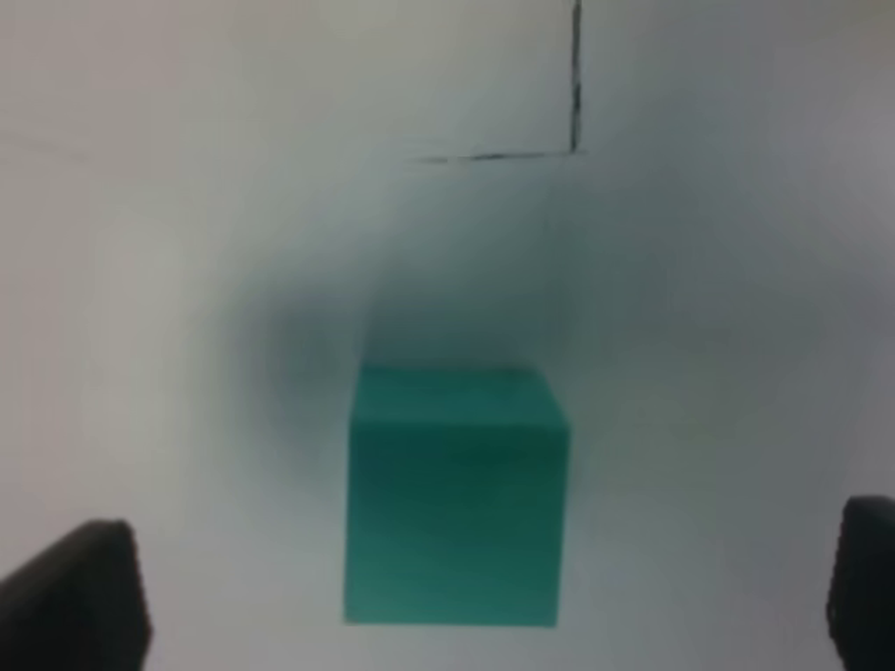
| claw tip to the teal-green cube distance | 1.1 inches |
